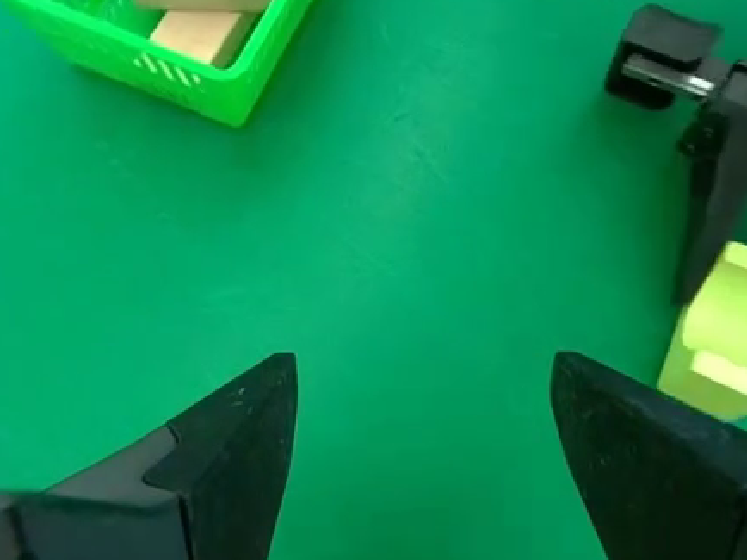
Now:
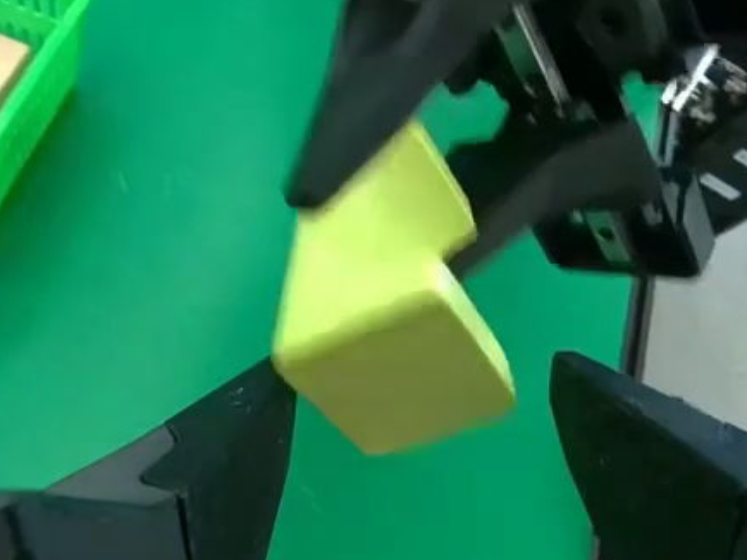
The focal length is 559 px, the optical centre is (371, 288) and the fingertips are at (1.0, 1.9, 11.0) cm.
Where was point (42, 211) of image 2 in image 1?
[315, 63]
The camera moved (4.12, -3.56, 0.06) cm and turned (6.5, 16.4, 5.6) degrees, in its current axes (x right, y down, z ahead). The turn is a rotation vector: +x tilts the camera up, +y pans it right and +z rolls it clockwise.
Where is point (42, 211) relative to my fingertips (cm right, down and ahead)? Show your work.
Same point in image 1: (315, 63)
Lens distortion: small
Without the rotation = (315, 63) rotated by (-6.5, -16.4, -5.6) degrees = (129, 134)
Shift in x = 129 - 42 = 87 px
Pixels from centre = 129 - 371 = -242 px
Depth = (focal length × move right - pixels from centre × move ahead) / shift = (559 × 4.12 - (-242) × 0.06) / 87 = (2303.08 - (-14.52)) / 87 = 2317.6 / 87 = 26.6 cm
Right of the camera = (x - centre x) × depth / focal length = (42 - 371) × 26.6 / 559 = -15.7 cm
Down from the camera = (y - centre y) × depth / focal length = (211 - 288) × 26.6 / 559 = -3.7 cm
From the fingertips = (right, down, depth) - fingertips = (-15.7, -3.7, 26.6) - (1.0, 1.9, 11.0) = (-16.7, -5.6, 15.6) cm
Would closing now pinch that exact spot? no
